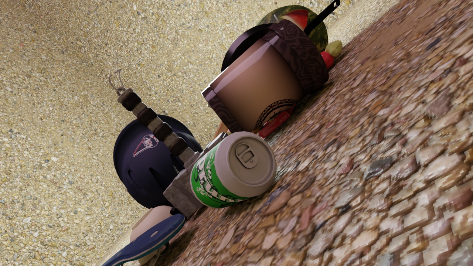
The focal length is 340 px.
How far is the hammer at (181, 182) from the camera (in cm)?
83.3
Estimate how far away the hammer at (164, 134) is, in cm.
70.2
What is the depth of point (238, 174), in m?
0.45
